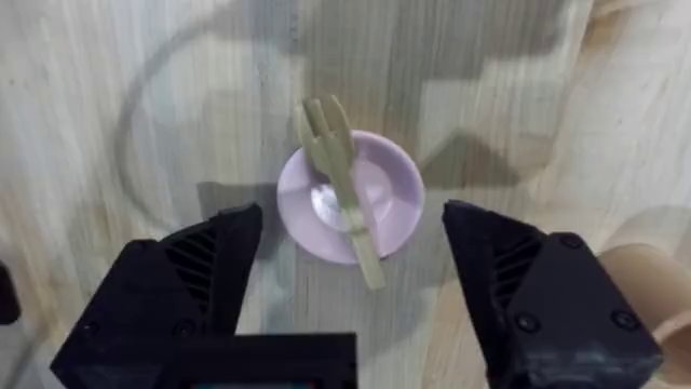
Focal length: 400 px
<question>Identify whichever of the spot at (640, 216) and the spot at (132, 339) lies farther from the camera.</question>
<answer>My answer is the spot at (640, 216).</answer>
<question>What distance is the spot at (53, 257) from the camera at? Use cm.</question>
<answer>The depth is 24.6 cm.</answer>
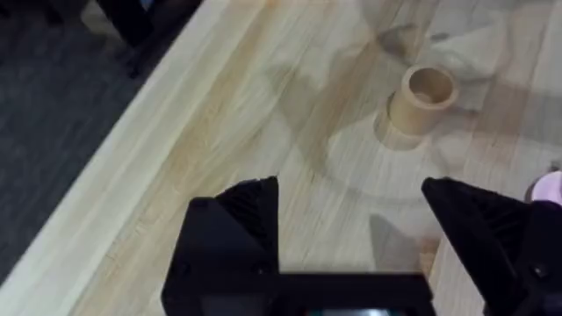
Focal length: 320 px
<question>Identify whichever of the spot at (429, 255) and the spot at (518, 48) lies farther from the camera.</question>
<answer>My answer is the spot at (518, 48).</answer>
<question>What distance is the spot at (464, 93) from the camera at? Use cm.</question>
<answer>The depth is 39.0 cm.</answer>
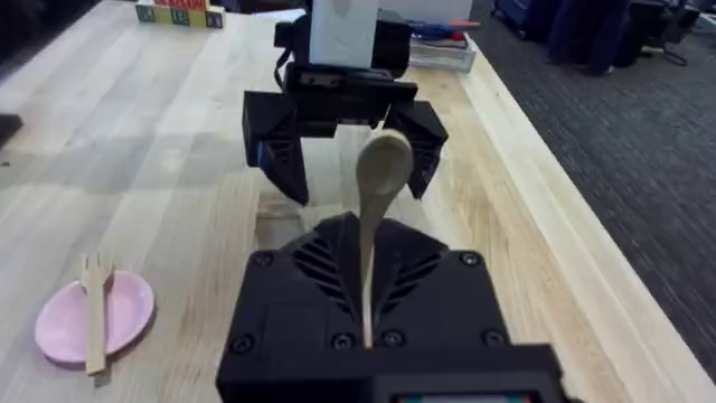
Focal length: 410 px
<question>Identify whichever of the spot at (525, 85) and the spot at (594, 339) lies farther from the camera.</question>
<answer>My answer is the spot at (525, 85).</answer>
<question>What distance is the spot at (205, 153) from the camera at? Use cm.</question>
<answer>The depth is 49.8 cm.</answer>
